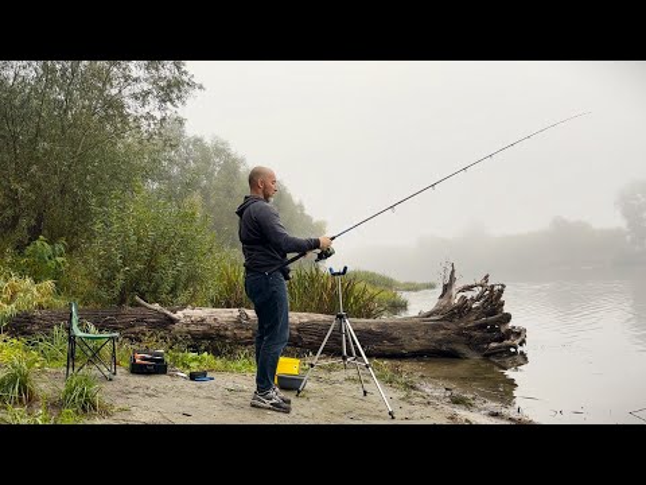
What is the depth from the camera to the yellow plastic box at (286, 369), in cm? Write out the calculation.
Opposite edges: (298, 359), (276, 382)
Real size across the view ≈ 27.5 cm
Size in the image = √((298 - 276)² + (382 - 359)²) = 32 px
Focal length ≈ 650 px
Depth = focal length × real size / size in the image = 650 × 27.5 / 32 = 558.6 cm
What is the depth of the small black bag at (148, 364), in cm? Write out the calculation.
Opposite edges: (129, 364), (167, 364)
Real size across the view ≈ 32.2 cm
Size in the image = 167 - 129 = 38 px
Depth = focal length × real size / size in the image = 650 × 32.2 / 38 = 550.8 cm
